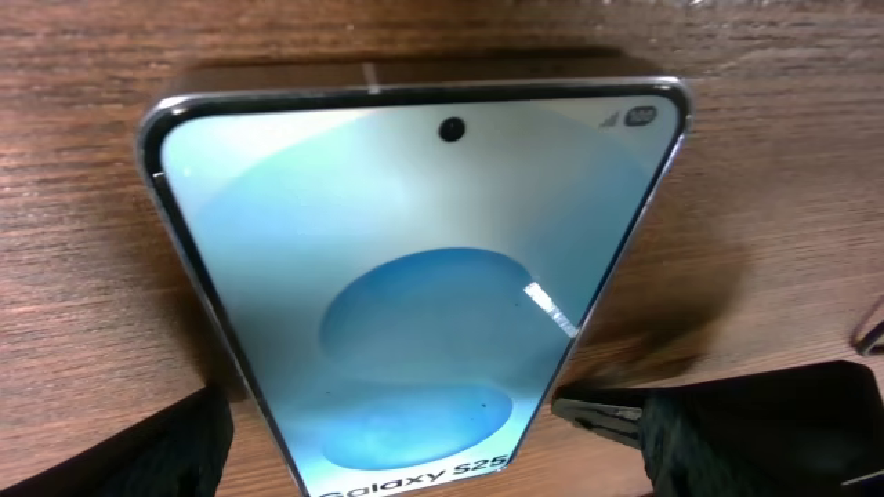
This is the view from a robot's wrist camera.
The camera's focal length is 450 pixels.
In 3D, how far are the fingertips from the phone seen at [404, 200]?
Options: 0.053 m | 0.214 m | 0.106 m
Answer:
0.053 m
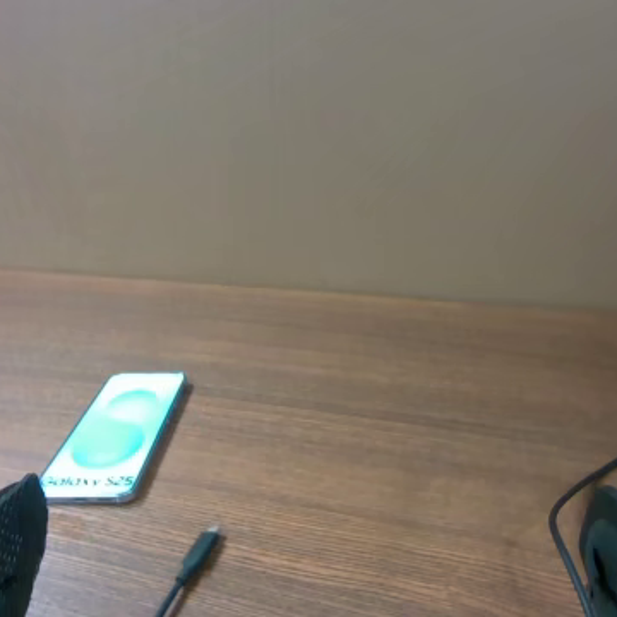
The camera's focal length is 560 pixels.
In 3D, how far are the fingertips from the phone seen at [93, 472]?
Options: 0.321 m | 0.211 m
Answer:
0.321 m
